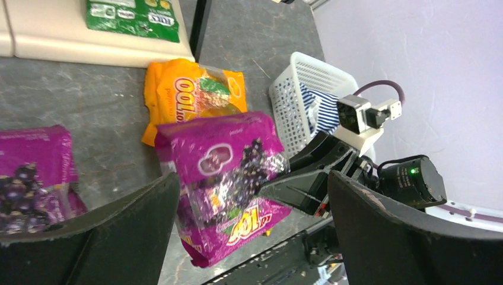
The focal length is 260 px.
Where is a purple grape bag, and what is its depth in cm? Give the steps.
Location: (220, 151)
Edges: (211, 117), (245, 243)
Apparent size = sqrt((245 - 211)**2 + (243 - 117)**2) = 131 px
Physical size ~ 14.6 cm
Depth = focal length * physical size / apparent size = 260 * 14.6 / 131 = 29.0 cm
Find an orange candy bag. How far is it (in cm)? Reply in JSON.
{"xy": [193, 91], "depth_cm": 37.1}
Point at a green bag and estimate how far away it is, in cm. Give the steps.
Location: (142, 18)
Edges: (86, 21), (177, 21)
Apparent size = 177 - 86 = 91 px
Physical size ~ 13.5 cm
Depth = focal length * physical size / apparent size = 260 * 13.5 / 91 = 38.6 cm
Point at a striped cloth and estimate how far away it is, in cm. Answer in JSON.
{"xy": [320, 101], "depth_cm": 62.4}
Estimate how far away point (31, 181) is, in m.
0.218
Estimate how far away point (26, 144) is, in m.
0.223
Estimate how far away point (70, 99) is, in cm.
31.5
